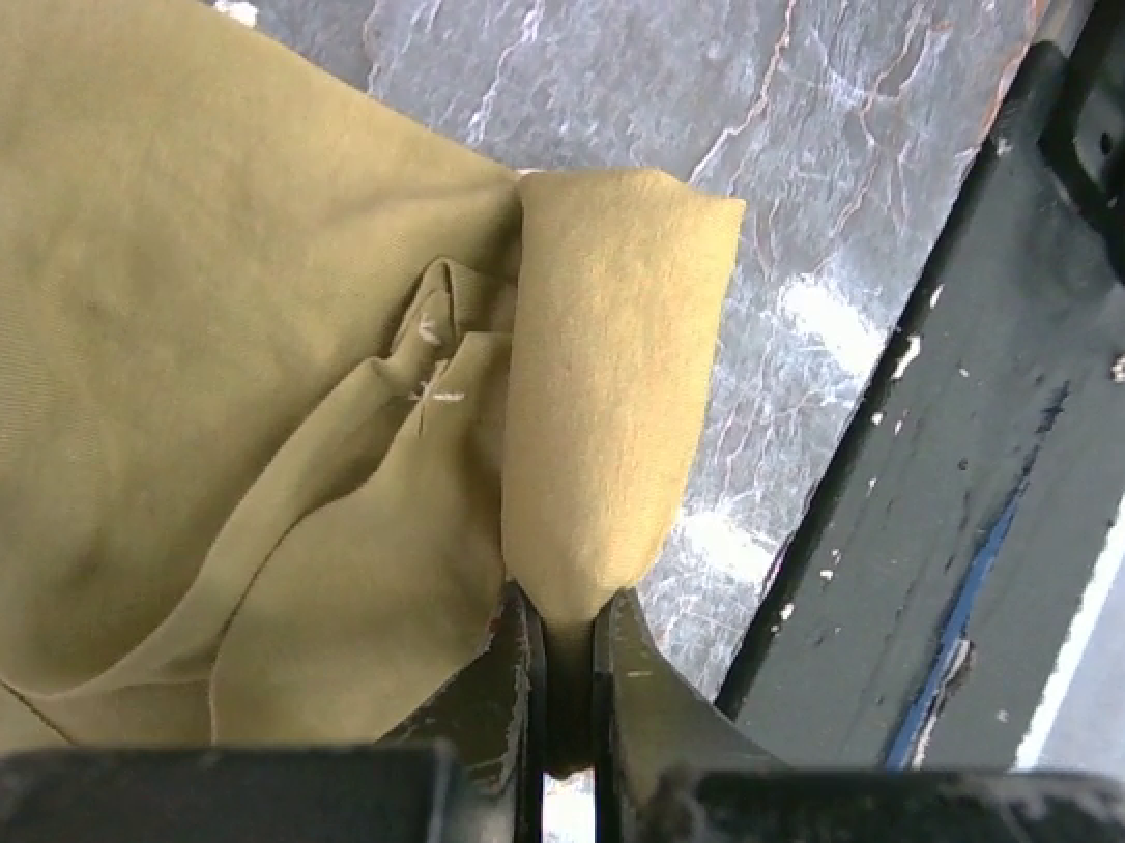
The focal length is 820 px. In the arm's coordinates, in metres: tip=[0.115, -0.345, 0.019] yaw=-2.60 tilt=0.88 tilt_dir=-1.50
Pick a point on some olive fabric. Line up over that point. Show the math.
Olive fabric: pixel (289, 373)
Going straight down, the gripper lands at: (539, 587)
Gap right in the picture ≈ -0.047 m
Gap up in the picture ≈ 0.041 m
Picture right, in the arm's axes = (cos(yaw), sin(yaw)) = (cos(-2.60), sin(-2.60)) = (-0.857, -0.516)
Picture up, in the arm's axes = (-sin(yaw), cos(yaw)) = (0.516, -0.857)
Move = gap right × picture right + gap up × picture up = -0.047 × (-0.857, -0.516) + 0.041 × (0.516, -0.857) = (0.061, -0.011) m
New position = tip + move = (0.115, -0.345) + (0.061, -0.011) = (0.176, -0.356) m
Distance to move = √(0.061² + (-0.011)²) = 0.062 m
Already lined up (within 0.02 m)? 0.062 ≥ 0.02, so no
